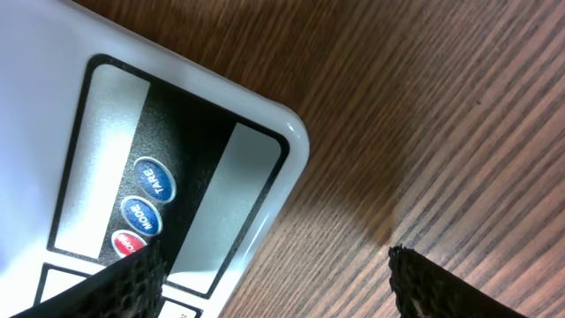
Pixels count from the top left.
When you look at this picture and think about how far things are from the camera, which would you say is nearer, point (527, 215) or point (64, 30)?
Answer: point (64, 30)
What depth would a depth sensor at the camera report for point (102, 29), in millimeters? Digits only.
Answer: 69
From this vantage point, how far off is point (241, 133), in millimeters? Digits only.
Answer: 78
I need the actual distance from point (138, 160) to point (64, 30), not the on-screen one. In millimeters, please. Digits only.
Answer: 36
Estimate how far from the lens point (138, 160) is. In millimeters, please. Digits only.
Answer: 81
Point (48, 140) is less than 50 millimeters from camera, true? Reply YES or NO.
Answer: NO
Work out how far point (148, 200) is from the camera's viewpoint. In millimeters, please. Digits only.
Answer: 86
